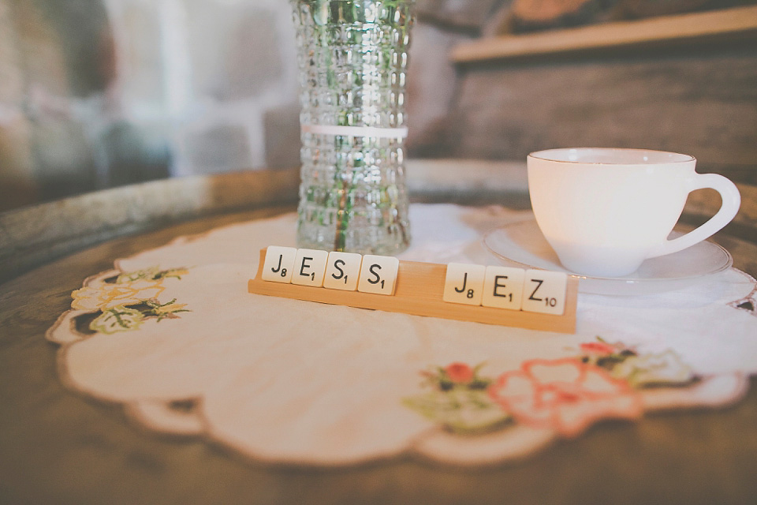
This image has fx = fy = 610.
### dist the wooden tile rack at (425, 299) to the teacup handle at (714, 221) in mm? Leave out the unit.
162

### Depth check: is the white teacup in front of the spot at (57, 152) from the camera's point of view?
yes

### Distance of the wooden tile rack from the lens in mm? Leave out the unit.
320

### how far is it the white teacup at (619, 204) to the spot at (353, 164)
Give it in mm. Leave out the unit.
172

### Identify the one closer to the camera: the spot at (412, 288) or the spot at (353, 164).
spot at (412, 288)

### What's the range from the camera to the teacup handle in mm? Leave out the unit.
331

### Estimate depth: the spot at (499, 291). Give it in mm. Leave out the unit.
307

